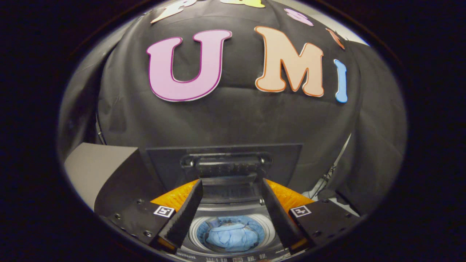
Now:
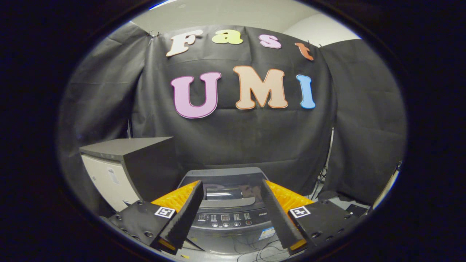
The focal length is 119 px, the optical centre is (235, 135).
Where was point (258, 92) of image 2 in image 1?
[291, 69]
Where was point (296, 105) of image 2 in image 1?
[330, 96]
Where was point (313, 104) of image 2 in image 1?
[345, 99]
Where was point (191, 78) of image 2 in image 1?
[178, 39]
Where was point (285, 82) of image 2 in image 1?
[323, 64]
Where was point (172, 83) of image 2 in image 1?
[148, 50]
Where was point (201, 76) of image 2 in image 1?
[197, 35]
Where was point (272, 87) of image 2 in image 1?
[310, 65]
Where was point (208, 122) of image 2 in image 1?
[204, 108]
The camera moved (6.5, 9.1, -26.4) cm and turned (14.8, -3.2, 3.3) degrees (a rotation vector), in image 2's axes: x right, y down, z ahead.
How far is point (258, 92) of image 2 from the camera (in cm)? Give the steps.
In image 1: (291, 69)
Lens distortion: too large to triangulate
Depth ≈ 62.1 cm
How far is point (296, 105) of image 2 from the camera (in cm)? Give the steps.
In image 1: (330, 96)
Lens distortion: too large to triangulate
Depth ≈ 67.3 cm
